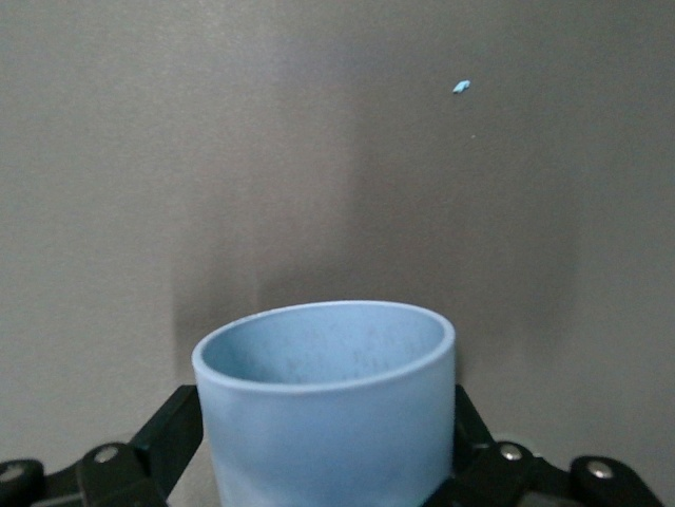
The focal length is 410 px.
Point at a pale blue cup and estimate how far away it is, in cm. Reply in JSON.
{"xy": [327, 398], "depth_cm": 9.6}
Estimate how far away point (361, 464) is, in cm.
9.9
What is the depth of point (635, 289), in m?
0.169
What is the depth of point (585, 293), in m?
0.168
